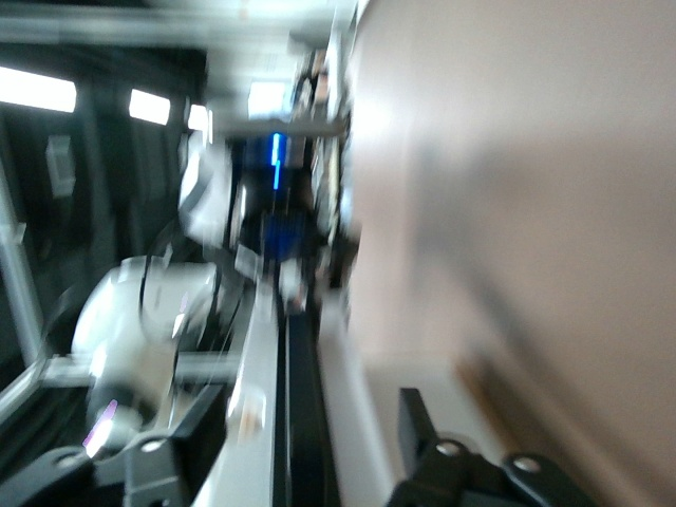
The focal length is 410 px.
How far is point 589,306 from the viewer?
230 millimetres

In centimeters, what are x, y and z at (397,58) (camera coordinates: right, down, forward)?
(10.0, -34.5, 71.4)

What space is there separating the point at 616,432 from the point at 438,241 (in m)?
0.313

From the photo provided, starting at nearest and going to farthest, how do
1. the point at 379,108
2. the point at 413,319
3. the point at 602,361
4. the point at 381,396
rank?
the point at 602,361
the point at 381,396
the point at 413,319
the point at 379,108

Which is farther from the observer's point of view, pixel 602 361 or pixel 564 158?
pixel 564 158

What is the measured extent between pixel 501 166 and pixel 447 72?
185 millimetres

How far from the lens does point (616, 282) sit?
0.688ft

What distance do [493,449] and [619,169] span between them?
219mm

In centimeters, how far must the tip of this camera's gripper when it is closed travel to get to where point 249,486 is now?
6.6

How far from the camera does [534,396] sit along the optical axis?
0.945 ft

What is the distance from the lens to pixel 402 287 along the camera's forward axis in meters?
0.696

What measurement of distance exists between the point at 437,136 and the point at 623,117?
0.307m

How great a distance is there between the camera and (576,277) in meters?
0.242

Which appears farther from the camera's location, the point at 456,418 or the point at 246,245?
the point at 246,245

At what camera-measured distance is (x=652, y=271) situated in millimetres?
187

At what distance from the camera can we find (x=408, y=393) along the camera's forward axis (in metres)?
0.146

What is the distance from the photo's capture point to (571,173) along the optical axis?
0.245 meters

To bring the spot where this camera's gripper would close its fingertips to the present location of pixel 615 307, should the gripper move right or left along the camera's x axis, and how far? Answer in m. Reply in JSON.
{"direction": "right", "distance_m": 0.154}

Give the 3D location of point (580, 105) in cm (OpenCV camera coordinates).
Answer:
(14.0, -8.7, 23.6)

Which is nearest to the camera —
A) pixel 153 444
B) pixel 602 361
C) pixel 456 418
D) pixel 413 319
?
pixel 153 444

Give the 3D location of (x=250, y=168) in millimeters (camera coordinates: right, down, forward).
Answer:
(-83, -80, 378)

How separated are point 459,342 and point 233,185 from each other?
28.1cm

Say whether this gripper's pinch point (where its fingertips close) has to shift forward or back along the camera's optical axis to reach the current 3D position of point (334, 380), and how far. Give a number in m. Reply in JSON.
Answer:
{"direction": "forward", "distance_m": 0.110}

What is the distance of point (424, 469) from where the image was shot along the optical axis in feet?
0.337

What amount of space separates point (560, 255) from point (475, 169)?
154mm

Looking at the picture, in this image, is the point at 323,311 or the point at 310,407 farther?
the point at 323,311

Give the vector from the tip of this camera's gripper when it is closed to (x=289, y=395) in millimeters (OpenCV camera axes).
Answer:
(-21, 27, 89)
